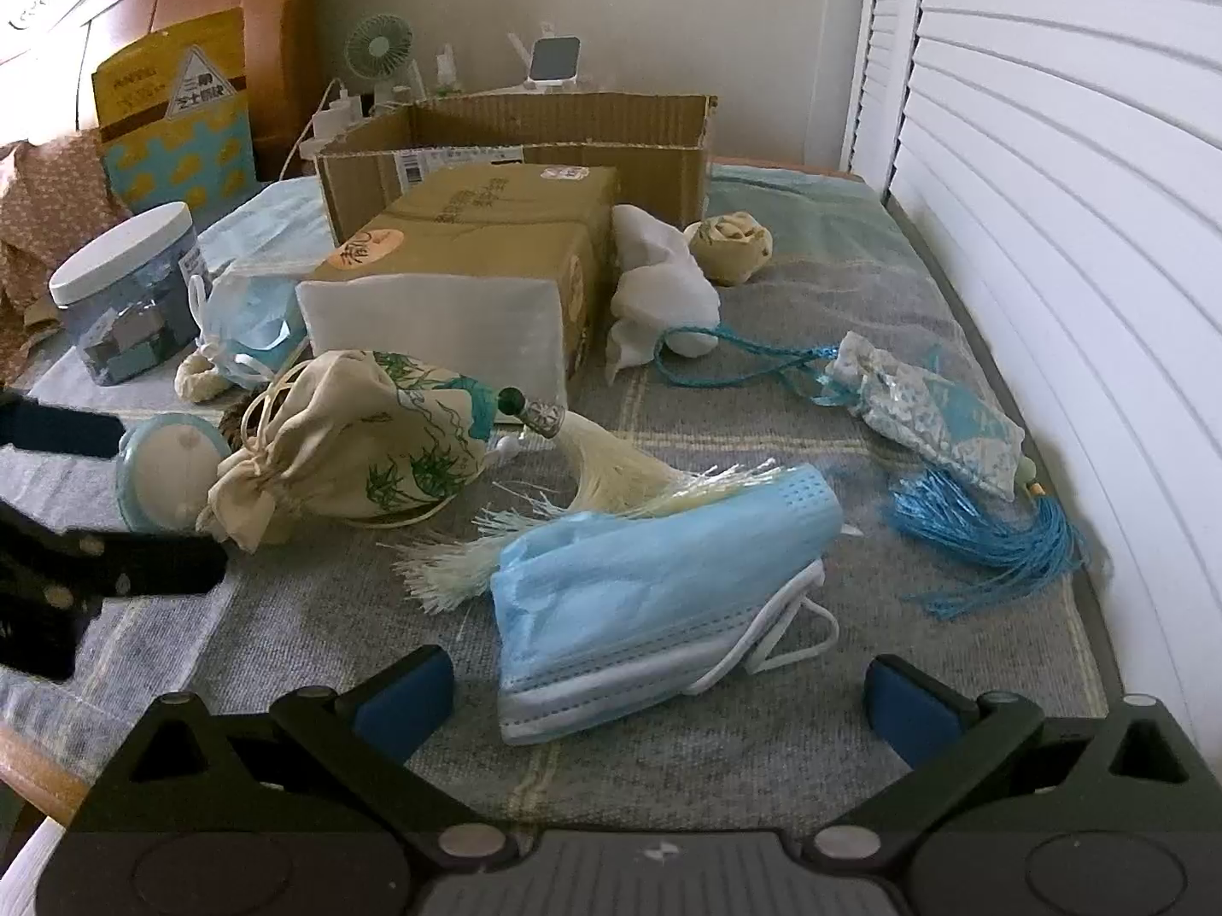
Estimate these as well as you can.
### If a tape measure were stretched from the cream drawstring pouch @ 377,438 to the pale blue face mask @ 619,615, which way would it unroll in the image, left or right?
right

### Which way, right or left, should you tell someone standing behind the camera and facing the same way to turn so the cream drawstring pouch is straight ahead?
left

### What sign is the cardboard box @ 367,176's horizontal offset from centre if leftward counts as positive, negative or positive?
positive

